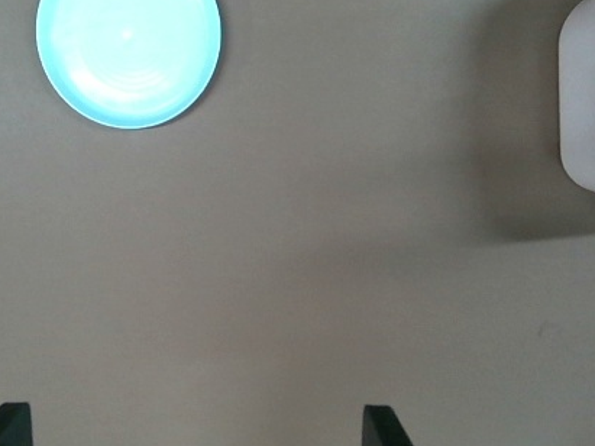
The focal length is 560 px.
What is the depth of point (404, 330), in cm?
62.5
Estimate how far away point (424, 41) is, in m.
0.568
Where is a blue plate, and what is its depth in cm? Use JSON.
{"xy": [129, 19], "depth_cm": 56.5}
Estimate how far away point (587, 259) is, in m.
0.605
